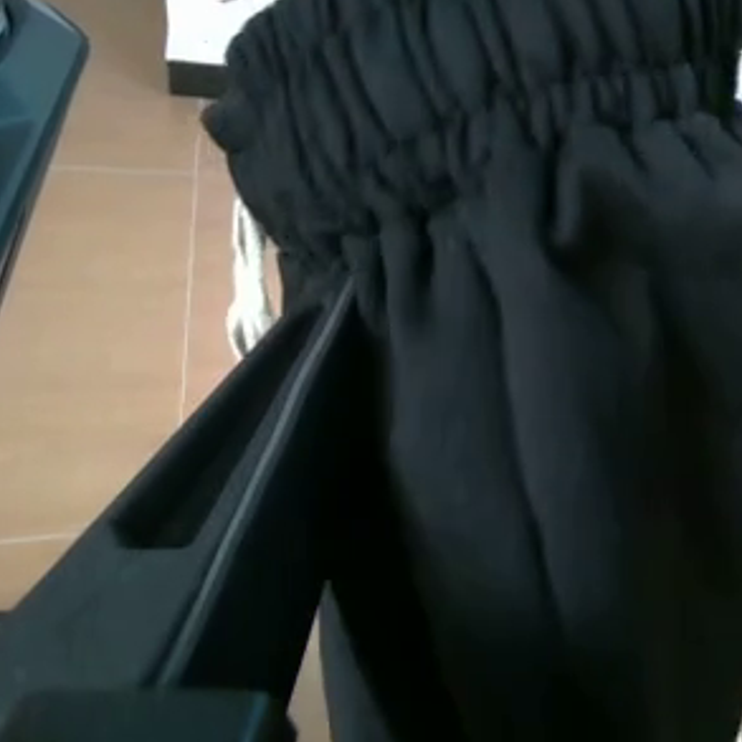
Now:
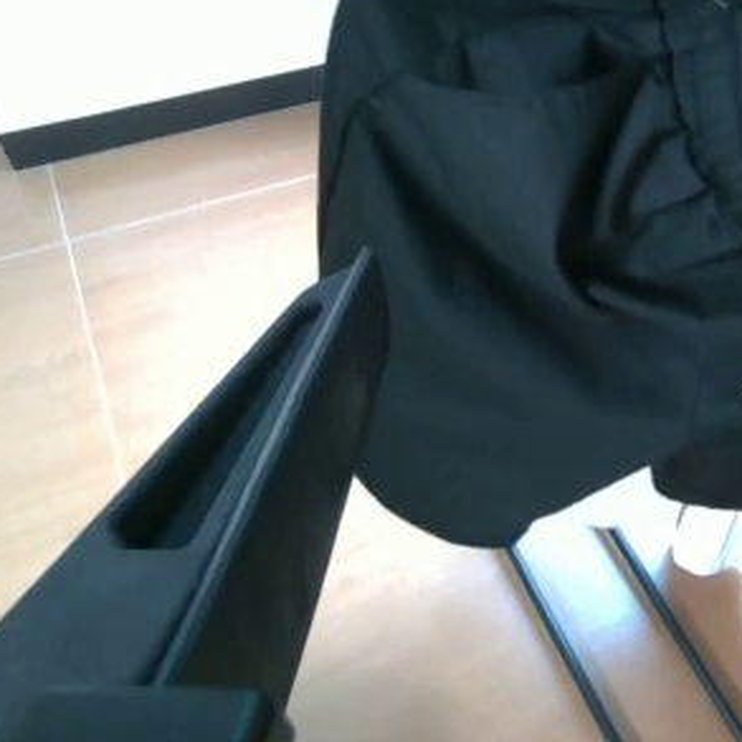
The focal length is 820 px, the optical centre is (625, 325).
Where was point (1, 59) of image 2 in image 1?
out of view
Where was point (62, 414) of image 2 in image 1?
[145, 330]
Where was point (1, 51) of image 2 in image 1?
out of view
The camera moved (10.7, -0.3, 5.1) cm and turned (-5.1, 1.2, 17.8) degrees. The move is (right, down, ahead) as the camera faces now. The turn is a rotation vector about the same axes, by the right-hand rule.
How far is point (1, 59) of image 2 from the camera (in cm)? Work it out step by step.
In image 1: out of view, so can't triangulate
Depth ~ 167.1 cm
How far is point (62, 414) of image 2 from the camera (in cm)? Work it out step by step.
In image 1: (145, 330)
Lens distortion: too large to triangulate
Depth ~ 141.2 cm
